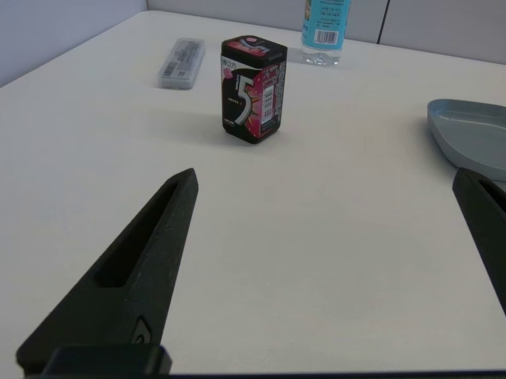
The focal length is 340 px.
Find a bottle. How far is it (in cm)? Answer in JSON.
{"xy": [321, 30], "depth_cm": 44.4}
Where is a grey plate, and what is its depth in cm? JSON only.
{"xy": [497, 142], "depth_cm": 36.4}
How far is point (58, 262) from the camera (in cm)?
19.6
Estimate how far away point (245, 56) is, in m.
0.26
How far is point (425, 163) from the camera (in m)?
0.32
